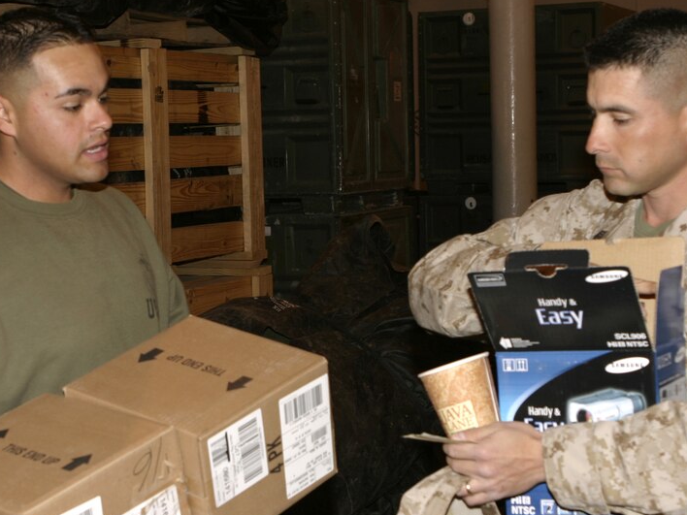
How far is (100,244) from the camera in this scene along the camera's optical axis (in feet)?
7.79

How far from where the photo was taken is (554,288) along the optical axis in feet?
6.30

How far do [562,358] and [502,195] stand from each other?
5516 mm

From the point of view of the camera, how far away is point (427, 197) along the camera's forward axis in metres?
9.18

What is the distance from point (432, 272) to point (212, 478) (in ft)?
2.68

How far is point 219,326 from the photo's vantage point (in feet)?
7.23

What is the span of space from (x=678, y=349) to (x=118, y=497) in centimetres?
100

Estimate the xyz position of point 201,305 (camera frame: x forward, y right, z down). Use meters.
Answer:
(4.84, -0.60, 0.20)

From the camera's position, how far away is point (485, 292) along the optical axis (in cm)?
198

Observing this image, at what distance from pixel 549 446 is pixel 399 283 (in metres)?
2.45

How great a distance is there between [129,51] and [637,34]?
8.98 ft

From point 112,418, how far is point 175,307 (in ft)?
2.42

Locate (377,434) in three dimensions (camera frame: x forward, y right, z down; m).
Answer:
(3.70, 0.11, 0.57)

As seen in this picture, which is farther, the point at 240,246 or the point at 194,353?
the point at 240,246

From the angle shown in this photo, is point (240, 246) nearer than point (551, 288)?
No

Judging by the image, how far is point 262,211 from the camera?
5.41 m

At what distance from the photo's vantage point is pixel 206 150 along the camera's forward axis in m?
5.04

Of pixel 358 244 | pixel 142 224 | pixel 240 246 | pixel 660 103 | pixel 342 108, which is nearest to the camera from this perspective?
pixel 660 103

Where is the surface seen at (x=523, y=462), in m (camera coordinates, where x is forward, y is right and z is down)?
(1.95, 0.31, 0.35)

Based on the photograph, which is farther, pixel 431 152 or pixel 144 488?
pixel 431 152

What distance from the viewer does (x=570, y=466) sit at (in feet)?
6.30

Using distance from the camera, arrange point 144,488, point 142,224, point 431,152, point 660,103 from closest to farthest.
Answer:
1. point 144,488
2. point 660,103
3. point 142,224
4. point 431,152

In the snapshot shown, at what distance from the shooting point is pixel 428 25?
918 centimetres
